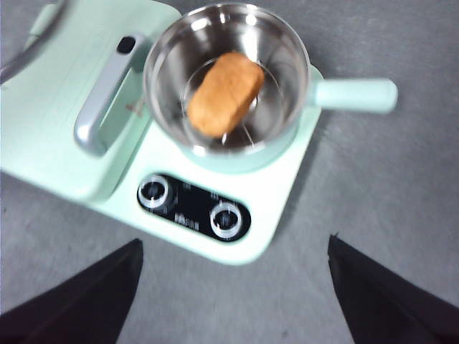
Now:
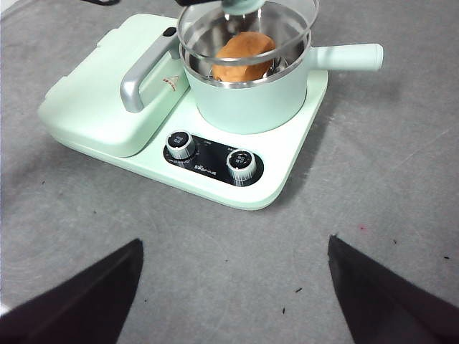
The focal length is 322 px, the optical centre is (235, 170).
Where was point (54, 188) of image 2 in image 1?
[19, 218]
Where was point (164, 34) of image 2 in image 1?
[120, 50]
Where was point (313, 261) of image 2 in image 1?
[299, 305]
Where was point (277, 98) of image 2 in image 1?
[267, 152]
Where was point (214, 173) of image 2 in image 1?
[197, 226]
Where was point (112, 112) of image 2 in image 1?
[70, 154]
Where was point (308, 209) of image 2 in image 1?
[296, 248]
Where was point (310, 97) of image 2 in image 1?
[303, 125]
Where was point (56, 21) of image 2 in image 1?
out of view
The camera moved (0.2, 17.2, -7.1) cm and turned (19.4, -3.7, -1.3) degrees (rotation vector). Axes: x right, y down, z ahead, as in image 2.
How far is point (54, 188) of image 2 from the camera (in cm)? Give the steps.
In image 1: (19, 218)
Lens distortion: small
Corrected for the turn = (19, 218) rotated by (-19.4, 3.7, 1.3) degrees = (24, 330)
Parallax in y = 330 - 188 = 142 px
Pixels from centre = 330 - 170 = 160 px
Depth = (focal length * move down - pixels from centre * move ahead) / parallax = (322 * 17.2 - 160 * (-7.1)) / 142 = (5538.4 - (-1136)) / 142 = 6674.4 / 142 = 47.0 cm
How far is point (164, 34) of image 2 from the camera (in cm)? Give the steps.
In image 1: (120, 50)
Lens distortion: small
Corrected for the turn = (120, 50) rotated by (-19.4, 3.7, 1.3) degrees = (151, 163)
Parallax in y = 163 - 34 = 129 px
Pixels from centre = 163 - 170 = -7 px
Depth = (focal length * move down - pixels from centre * move ahead) / parallax = (322 * 17.2 - (-7) * (-7.1)) / 129 = (5538.4 - 49.7) / 129 = 5488.7 / 129 = 42.5 cm
